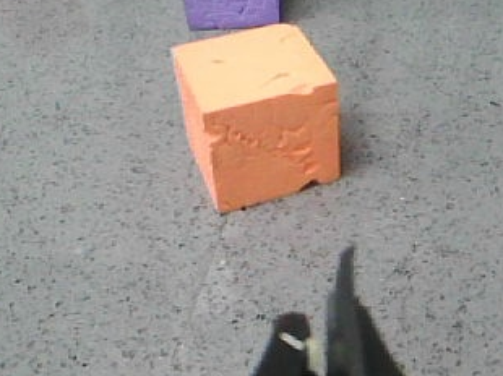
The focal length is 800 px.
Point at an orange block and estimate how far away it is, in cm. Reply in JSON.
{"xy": [258, 89], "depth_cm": 35.0}
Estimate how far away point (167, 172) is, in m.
0.40
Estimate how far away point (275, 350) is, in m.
0.10
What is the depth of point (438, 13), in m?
0.51
